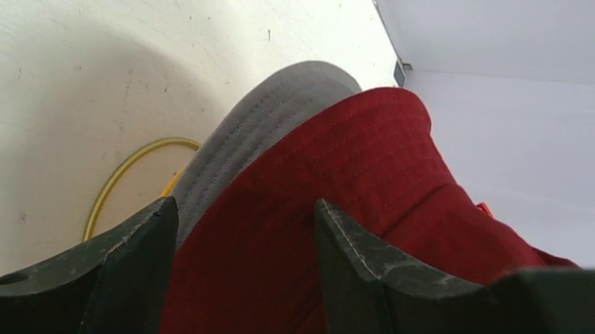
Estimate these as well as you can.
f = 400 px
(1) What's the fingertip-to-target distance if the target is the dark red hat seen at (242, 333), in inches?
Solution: I estimate 1.9 inches.
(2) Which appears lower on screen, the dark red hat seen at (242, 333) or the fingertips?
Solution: In the 2D image, the dark red hat seen at (242, 333) appears lower than the fingertips.
